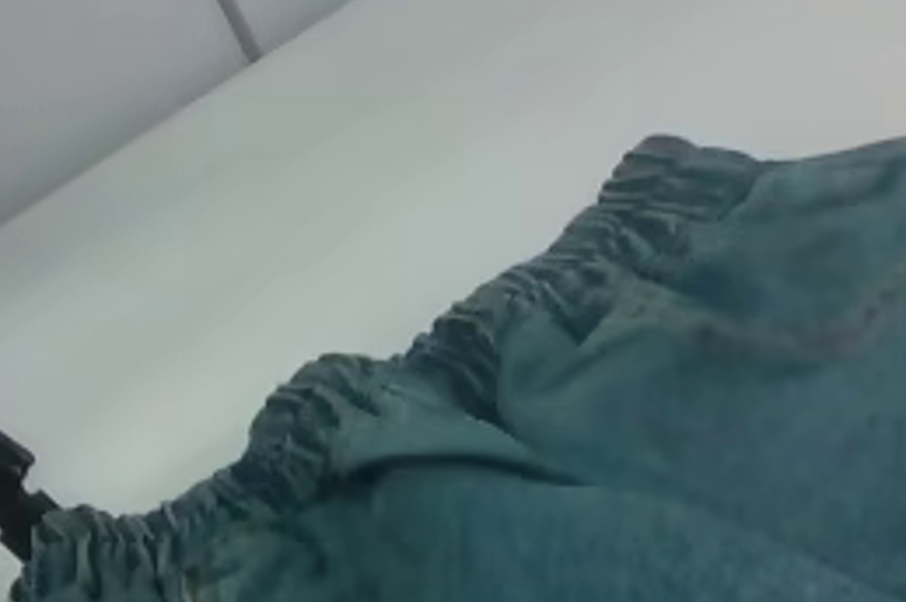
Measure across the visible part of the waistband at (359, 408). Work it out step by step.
Real size ~ 23.1 cm
Edge pixels: (76, 587), (757, 158)
Size in pixels = sqrt((757 - 76)**2 + (587 - 158)**2) = 805 px
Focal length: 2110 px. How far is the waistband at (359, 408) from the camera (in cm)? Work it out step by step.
Distance = focal length * real size / size in pixels = 2110 * 23.1 / 805 = 60.5 cm
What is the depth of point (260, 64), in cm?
90.1
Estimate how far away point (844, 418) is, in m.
0.500
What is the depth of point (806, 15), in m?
0.681
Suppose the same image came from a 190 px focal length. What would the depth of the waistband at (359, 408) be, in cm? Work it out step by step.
Distance = focal length * real size / size in pixels = 190 * 23.1 / 805 = 5.5 cm
